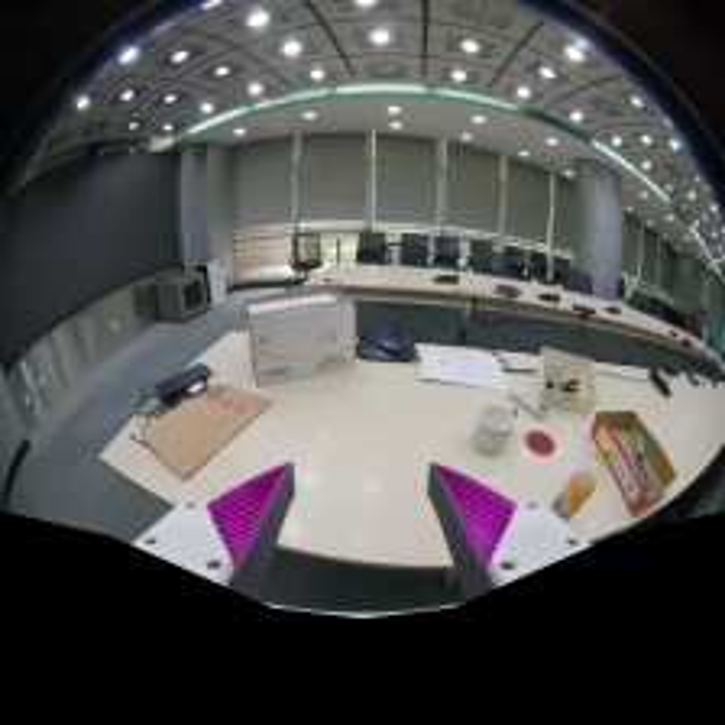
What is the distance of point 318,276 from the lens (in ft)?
7.60

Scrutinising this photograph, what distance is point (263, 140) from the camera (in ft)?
12.86

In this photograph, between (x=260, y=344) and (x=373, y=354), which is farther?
(x=373, y=354)

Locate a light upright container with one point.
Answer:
[568,380]

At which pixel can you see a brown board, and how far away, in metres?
[202, 425], 0.636 metres

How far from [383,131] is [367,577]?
590.4cm

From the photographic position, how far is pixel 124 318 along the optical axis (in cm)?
270.6

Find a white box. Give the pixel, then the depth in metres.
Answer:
[299, 334], 0.789 metres

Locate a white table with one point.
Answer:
[357, 438]

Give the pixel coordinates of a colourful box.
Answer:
(632, 457)

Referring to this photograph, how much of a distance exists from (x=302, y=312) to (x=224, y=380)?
0.35 metres

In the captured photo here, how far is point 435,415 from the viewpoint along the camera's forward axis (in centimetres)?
71.3

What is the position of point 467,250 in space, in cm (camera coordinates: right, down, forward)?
(211.7, -224.1, 514.7)

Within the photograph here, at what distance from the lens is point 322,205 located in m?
4.70

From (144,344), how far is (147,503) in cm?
267.5

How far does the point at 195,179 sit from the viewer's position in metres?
3.26

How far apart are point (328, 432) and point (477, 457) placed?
1.160ft

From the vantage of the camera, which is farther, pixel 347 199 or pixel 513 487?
pixel 347 199

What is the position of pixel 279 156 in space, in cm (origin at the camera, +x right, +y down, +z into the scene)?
(-157.4, -388.1, 413.9)

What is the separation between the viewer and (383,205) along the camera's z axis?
4740mm

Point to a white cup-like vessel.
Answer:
(496, 425)

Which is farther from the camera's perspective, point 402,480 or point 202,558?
point 402,480

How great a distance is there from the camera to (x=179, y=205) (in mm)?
3152
